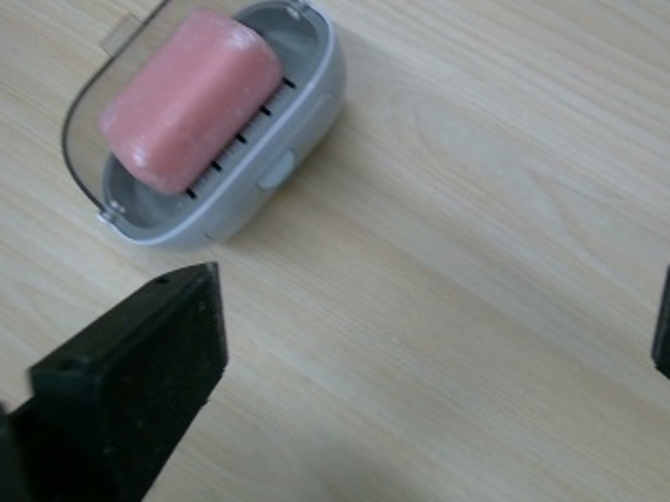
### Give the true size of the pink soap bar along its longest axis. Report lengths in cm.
About 8 centimeters.

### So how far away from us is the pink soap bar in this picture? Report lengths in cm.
About 19 centimeters.

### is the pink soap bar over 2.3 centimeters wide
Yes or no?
Yes.

